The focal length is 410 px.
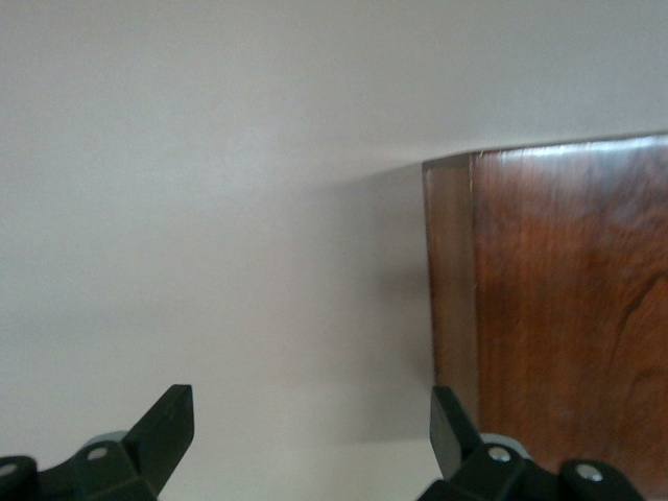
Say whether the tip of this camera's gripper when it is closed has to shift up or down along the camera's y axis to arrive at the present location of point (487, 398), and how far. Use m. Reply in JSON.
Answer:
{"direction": "down", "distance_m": 0.068}

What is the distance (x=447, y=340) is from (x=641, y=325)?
0.194 meters

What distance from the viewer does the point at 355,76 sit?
0.520 m

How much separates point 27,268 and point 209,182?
0.298 m

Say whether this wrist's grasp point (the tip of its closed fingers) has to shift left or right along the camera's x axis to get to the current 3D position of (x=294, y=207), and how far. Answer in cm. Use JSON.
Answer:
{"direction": "left", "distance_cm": 4.7}

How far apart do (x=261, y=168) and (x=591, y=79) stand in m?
0.442

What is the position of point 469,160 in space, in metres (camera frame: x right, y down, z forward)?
(0.109, -0.079, 0.335)

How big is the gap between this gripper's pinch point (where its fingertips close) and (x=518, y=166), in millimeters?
266

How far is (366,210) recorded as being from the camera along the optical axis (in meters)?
0.550

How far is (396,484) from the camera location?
62.5 cm

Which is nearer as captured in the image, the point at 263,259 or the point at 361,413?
the point at 263,259

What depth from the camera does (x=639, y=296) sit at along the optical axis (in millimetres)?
346

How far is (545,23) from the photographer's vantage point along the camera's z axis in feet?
1.652

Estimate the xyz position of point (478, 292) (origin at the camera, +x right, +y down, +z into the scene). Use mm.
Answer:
(122, 33, 349)

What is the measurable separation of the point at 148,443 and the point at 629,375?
402 mm

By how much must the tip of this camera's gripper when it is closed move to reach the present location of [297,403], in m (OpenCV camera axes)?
(-0.049, 0.160, 0.440)

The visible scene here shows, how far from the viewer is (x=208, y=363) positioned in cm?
59.6

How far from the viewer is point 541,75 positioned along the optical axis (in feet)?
1.686

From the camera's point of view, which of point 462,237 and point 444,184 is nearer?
point 462,237

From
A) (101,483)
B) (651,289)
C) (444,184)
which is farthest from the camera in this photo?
(444,184)

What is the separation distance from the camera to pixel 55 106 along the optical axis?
53.6 centimetres

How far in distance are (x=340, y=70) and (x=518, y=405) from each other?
17.17 inches

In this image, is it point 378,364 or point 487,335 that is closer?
point 487,335

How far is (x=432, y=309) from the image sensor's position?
56.1 cm

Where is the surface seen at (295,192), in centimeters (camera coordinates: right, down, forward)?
(-5.6, -8.5, 54.9)

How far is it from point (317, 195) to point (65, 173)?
0.349m

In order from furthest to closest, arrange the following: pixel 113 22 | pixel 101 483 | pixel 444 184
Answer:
pixel 113 22 > pixel 444 184 > pixel 101 483
